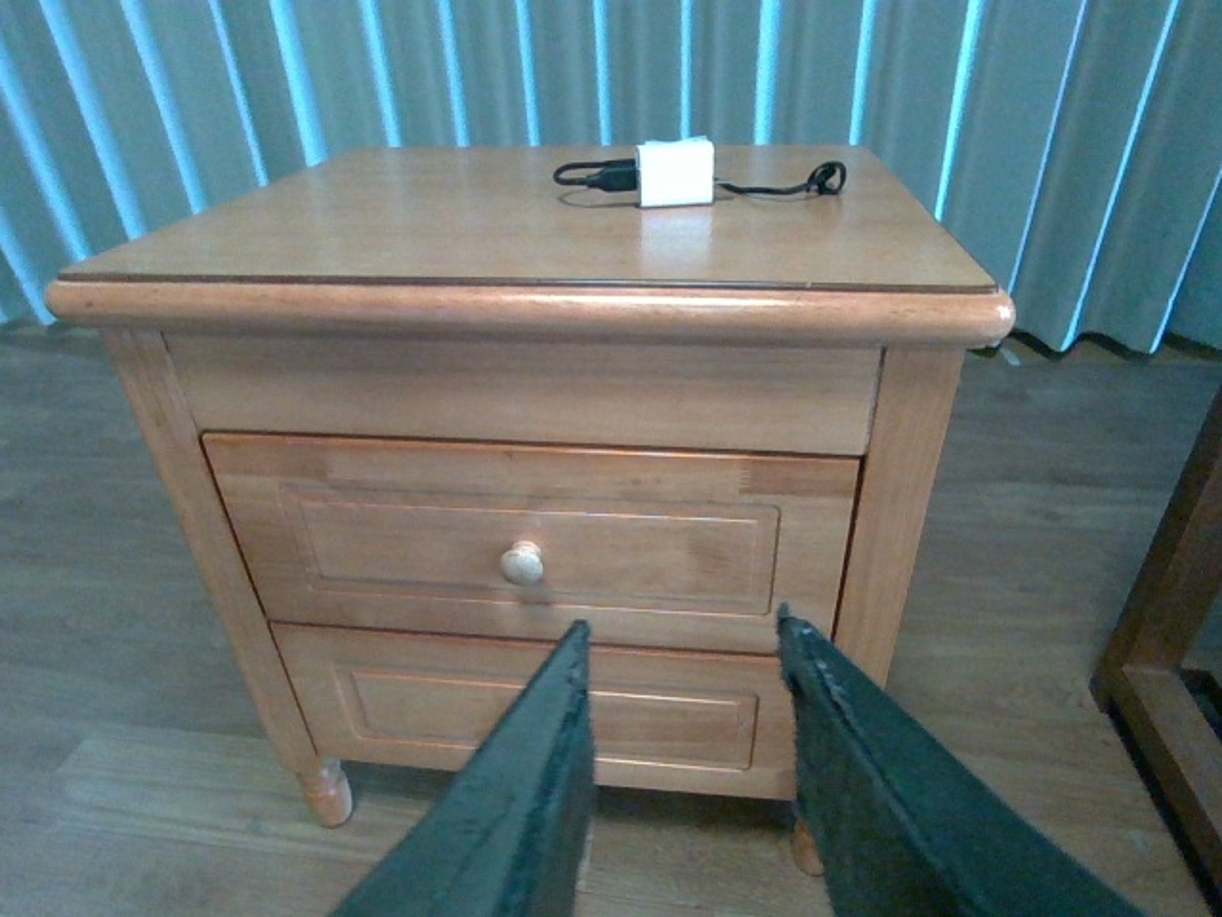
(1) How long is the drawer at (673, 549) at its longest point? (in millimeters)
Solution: 370 mm
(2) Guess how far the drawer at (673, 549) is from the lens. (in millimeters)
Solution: 441 mm
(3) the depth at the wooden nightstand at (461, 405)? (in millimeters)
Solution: 408 mm
